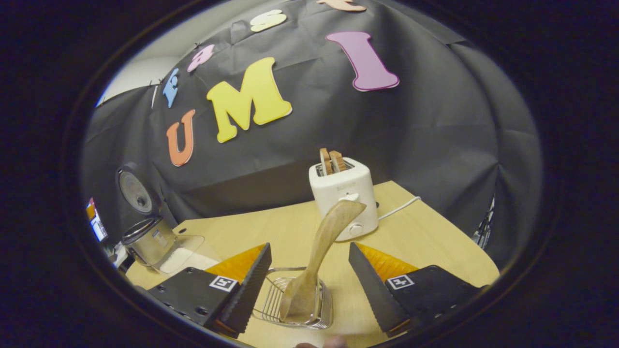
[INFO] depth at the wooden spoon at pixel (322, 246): 14 cm
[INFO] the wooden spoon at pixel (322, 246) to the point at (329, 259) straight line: 18 cm
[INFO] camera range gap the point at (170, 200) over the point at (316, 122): 38 cm
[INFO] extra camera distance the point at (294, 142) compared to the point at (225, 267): 40 cm
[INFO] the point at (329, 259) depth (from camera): 29 cm
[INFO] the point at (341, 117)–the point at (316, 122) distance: 8 cm
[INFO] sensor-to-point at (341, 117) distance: 43 cm
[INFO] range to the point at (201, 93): 50 cm
